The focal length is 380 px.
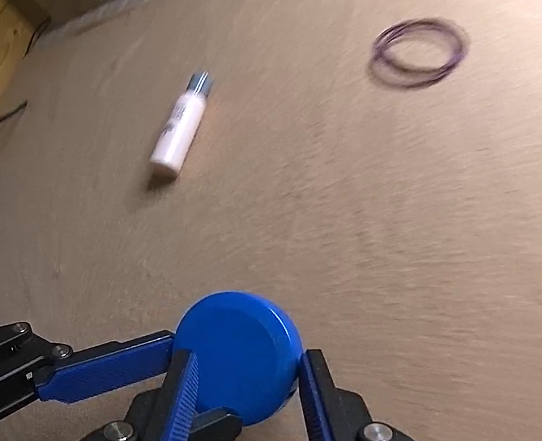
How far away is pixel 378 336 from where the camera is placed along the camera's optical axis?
156 mm

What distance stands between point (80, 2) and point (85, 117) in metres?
0.271

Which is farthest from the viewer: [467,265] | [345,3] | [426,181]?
[345,3]

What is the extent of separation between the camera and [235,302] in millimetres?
124

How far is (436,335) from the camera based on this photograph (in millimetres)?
146

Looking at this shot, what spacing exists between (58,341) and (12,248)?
0.132 metres

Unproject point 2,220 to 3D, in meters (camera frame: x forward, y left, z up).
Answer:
(0.328, 0.282, 0.008)

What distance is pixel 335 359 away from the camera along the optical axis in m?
0.159

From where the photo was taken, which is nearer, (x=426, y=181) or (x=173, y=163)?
(x=426, y=181)

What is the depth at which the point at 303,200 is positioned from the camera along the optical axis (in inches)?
7.69

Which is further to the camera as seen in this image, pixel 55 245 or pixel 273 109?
pixel 55 245

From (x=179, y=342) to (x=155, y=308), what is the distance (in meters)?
0.087

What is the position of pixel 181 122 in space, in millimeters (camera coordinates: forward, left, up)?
(234, 56, 64)

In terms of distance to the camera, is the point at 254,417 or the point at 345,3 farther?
the point at 345,3

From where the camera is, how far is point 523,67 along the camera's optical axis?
171 millimetres

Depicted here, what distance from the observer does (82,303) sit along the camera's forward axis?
233 mm

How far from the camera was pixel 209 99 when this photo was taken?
253 millimetres

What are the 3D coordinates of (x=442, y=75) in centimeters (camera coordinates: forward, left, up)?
(18.9, -9.7, 8.4)

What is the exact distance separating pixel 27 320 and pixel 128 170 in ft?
0.487

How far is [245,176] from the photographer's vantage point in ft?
0.707

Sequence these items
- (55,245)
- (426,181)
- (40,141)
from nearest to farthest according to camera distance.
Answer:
(426,181)
(55,245)
(40,141)

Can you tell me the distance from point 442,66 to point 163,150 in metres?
0.176

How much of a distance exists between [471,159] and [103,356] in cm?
18.4
